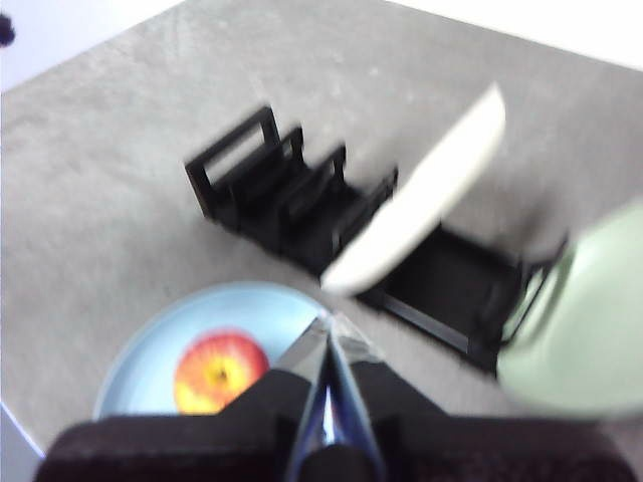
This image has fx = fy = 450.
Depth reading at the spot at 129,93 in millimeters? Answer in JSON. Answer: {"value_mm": 640}
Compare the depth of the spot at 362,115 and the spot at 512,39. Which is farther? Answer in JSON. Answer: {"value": "spot at 512,39"}
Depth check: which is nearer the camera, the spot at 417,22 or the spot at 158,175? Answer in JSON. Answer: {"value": "spot at 158,175"}
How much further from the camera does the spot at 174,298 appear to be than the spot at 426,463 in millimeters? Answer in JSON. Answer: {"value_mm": 370}
